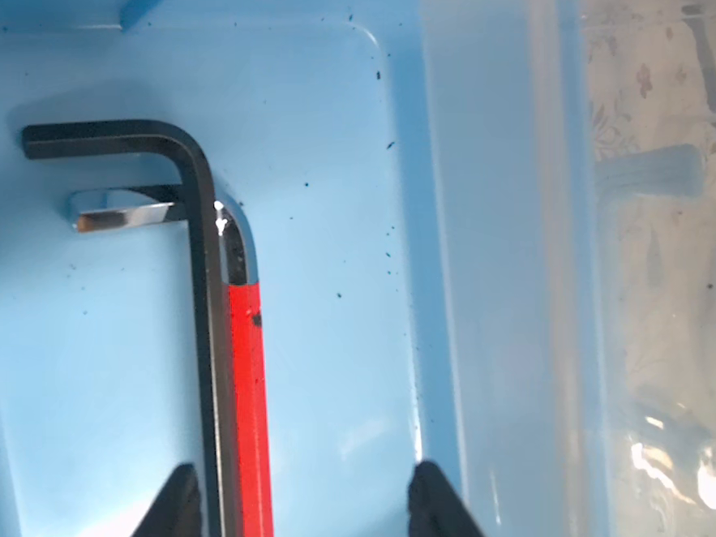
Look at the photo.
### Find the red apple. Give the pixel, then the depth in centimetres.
red apple not found

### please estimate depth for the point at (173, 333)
15.6 cm

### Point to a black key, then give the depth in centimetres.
(113, 140), 12.7 cm

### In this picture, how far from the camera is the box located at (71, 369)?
13.9 cm

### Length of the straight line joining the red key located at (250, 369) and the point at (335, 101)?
8.6 cm

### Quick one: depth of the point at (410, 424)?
22.2 cm

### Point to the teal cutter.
no teal cutter visible

